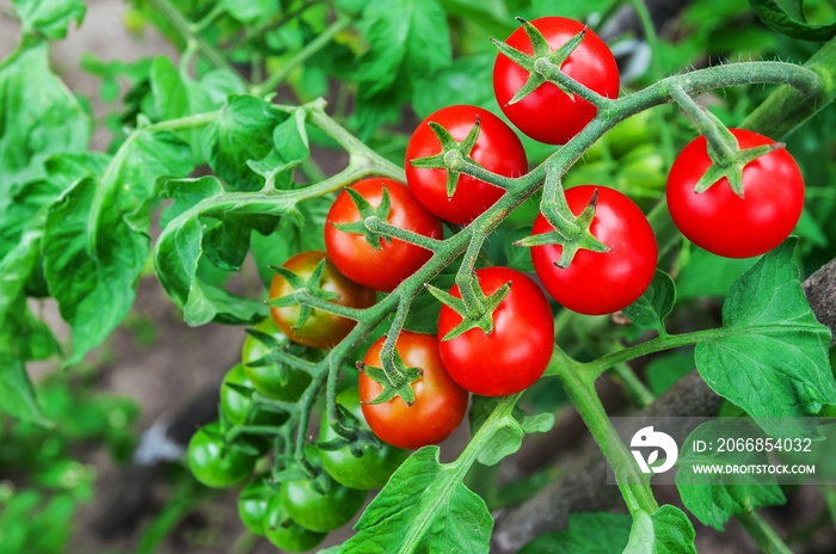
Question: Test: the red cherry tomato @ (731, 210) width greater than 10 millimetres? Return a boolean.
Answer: True

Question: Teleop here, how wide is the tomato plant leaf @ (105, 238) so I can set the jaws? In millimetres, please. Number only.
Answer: 29

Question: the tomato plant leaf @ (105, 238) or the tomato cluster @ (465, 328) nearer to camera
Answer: tomato cluster

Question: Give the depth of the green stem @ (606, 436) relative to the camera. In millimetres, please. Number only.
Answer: 189

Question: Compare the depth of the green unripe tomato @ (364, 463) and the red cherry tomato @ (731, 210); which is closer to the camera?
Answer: red cherry tomato

